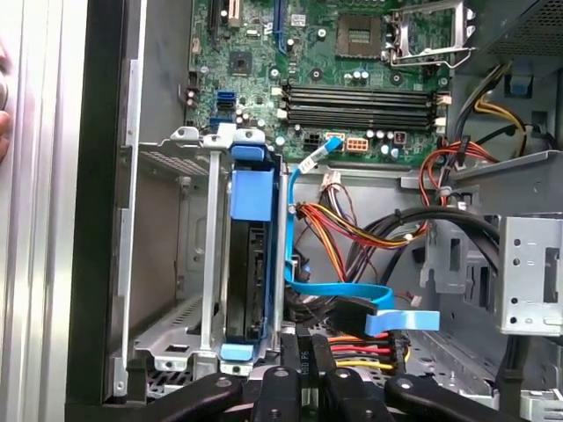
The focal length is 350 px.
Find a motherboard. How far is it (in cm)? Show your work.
Location: (300, 70)
Edge pixels: (188, 82), (449, 82)
Apparent span = 449 - 188 = 261 px
Physical span ≈ 24.2 cm
Depth = focal length · physical span / apparent span = 350 · 24.2 / 261 = 32.5 cm
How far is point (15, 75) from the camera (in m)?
0.35
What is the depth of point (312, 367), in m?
0.13
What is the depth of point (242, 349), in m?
0.18
